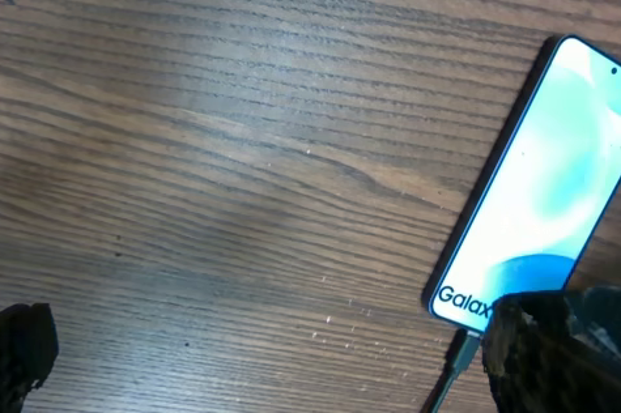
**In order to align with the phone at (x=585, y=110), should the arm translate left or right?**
Right

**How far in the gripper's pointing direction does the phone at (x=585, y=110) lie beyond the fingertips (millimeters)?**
139 mm

